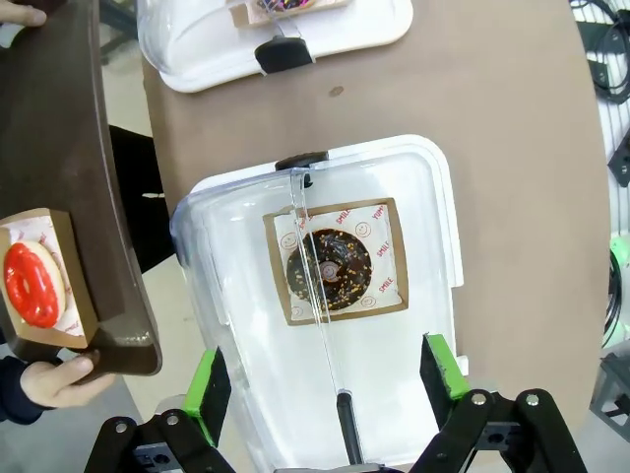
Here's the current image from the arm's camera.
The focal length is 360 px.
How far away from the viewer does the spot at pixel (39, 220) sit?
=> 24.6cm
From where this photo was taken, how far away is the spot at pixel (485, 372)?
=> 43.7cm
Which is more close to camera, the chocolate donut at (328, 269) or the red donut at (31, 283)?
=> the red donut
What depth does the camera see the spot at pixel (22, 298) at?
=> 26.2cm
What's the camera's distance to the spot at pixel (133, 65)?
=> 123.3cm
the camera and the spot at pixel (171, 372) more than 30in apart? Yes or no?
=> yes
